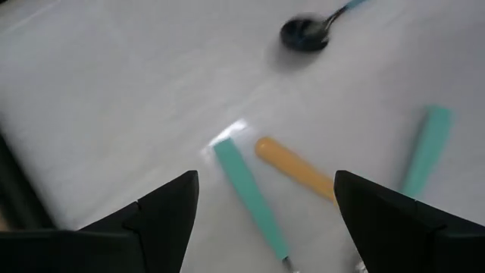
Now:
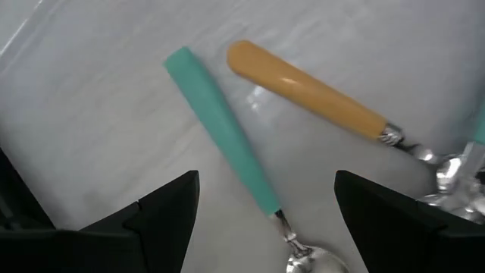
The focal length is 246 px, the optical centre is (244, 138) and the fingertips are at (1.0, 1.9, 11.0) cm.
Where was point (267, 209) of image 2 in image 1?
[279, 254]
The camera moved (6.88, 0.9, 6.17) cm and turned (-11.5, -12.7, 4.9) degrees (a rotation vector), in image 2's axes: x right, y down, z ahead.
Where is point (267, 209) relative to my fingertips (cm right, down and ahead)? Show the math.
Match in image 1: (279, 254)
Lens distortion: small
Corrected for the turn = (279, 254) rotated by (11.5, 12.7, -4.9) degrees = (341, 197)
Disparity in x = 341 - 267 = 74 px
Pixels from centre = 341 - 244 = 97 px
Depth = (focal length * move right - pixels from centre * move ahead) / disparity = (246 * 6.88 - 97 * 6.17) / 74 = (1692.48 - 598.49) / 74 = 1093.99 / 74 = 14.8 cm
Right of the camera = (x - centre x) * depth / focal length = (267 - 244) * 14.8 / 246 = 1.4 cm
Down from the camera = (y - centre y) * depth / focal length = (209 - 138) * 14.8 / 246 = 4.3 cm
Offset = (right, down, depth) - fingertips = (1.4, 4.3, 14.8) - (1.0, 1.9, 11.0) = (0.4, 2.4, 3.8) cm
Between the fingers? no
